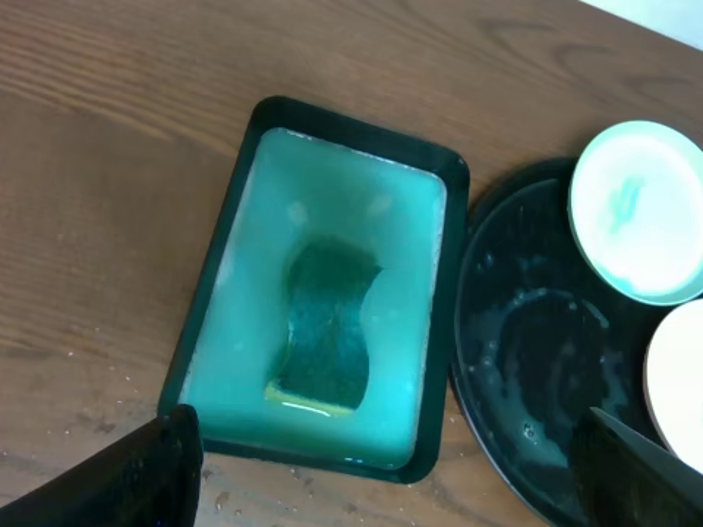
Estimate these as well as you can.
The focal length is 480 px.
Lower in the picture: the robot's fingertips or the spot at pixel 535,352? the robot's fingertips
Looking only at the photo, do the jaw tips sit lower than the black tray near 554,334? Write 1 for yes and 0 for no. 1
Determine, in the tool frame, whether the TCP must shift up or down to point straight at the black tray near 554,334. down
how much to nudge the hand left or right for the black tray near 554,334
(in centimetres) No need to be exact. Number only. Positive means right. 15
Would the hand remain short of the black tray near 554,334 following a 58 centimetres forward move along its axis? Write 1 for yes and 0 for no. 0
